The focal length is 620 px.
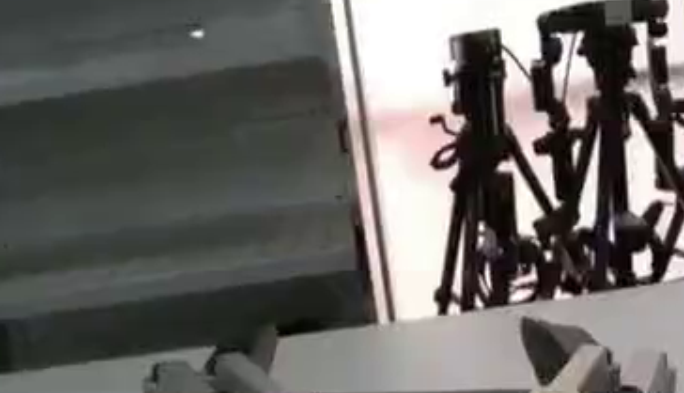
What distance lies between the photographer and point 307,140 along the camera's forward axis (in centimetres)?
139.6

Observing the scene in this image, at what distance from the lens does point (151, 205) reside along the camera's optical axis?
1449 mm

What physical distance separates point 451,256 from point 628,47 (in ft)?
1.85

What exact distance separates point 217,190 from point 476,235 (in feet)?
2.01

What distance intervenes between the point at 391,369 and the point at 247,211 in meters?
0.98

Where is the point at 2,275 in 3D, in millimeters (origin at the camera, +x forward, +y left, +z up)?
(1277, 669, -157)

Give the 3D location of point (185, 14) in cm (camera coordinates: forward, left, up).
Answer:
(140.0, 34.1, 39.9)

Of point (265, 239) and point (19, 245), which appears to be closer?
point (265, 239)

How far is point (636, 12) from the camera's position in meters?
1.12

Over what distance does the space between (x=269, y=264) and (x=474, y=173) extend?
0.41 m

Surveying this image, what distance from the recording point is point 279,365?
21.20 inches

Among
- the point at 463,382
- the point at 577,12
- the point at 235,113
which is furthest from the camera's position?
the point at 235,113

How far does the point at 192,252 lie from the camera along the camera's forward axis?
3.921ft

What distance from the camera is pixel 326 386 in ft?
1.59

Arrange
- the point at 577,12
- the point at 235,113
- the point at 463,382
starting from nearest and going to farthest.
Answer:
1. the point at 463,382
2. the point at 577,12
3. the point at 235,113

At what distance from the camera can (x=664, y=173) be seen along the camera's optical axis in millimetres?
1214

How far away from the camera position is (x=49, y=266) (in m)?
1.29

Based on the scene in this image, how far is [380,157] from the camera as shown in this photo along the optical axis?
143.0 centimetres

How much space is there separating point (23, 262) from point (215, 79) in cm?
56.0

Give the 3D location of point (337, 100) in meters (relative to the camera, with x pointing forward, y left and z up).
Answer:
(0.915, 0.005, 0.139)

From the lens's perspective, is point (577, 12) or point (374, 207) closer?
point (577, 12)

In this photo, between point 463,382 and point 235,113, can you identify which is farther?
point 235,113

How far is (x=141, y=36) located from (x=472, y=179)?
79.9 cm
